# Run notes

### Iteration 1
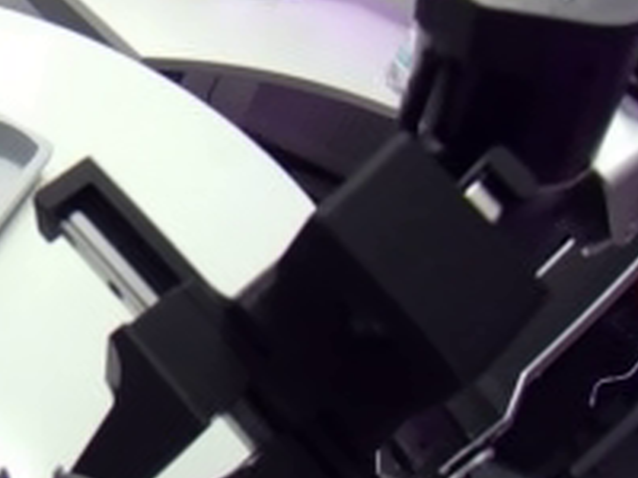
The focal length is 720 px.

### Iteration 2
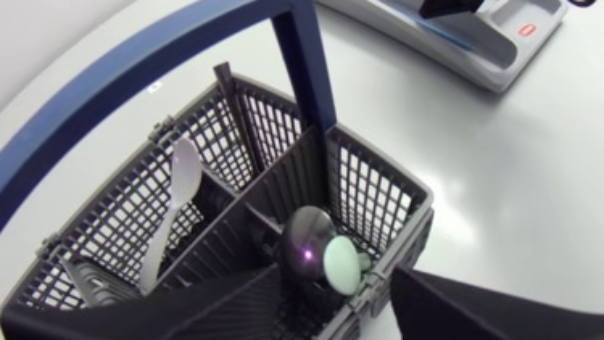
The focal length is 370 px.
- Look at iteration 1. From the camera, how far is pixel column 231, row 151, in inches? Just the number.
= 33.3
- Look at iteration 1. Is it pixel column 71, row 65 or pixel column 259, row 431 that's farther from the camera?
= pixel column 71, row 65
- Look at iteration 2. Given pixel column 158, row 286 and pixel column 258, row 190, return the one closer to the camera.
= pixel column 158, row 286
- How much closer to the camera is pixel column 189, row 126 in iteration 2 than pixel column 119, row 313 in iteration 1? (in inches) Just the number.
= 13.1
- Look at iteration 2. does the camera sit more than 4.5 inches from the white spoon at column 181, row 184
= Yes
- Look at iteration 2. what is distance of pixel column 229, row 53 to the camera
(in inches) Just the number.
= 16.8
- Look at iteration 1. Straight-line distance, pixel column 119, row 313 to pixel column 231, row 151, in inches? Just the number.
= 13.4
